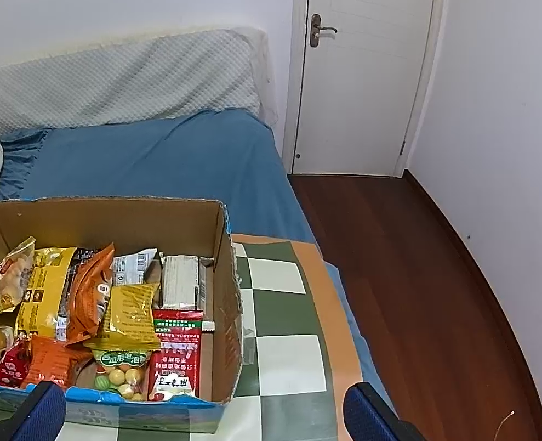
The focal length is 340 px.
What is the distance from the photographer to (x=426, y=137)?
2016mm

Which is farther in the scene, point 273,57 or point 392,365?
point 273,57

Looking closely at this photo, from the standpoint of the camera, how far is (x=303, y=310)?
43.4 cm

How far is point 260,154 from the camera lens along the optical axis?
4.391ft

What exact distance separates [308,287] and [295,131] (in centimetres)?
161.9

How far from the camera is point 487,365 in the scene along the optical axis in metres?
1.270

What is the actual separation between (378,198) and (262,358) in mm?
1894

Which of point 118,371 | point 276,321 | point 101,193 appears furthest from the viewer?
point 101,193

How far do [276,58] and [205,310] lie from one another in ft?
5.199

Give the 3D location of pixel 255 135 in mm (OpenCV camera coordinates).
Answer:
(-59, -375, 1466)

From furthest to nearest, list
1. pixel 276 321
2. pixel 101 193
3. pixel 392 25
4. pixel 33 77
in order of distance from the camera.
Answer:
pixel 392 25
pixel 33 77
pixel 101 193
pixel 276 321

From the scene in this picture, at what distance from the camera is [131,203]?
388 millimetres

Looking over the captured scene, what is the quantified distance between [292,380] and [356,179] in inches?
79.12

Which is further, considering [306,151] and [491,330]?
[306,151]

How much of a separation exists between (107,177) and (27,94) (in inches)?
31.84

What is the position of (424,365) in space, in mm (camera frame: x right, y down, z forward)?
(683, 562, 1239)

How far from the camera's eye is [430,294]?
5.064 feet

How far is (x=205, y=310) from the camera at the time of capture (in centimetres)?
39.4

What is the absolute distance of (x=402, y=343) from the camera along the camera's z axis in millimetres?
1307

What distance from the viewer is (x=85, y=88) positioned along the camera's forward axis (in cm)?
141.5

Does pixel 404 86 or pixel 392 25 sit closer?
pixel 392 25

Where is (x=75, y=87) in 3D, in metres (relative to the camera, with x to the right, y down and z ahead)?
(-0.915, -0.716, 1.395)

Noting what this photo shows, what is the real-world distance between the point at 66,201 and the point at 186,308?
0.203 meters
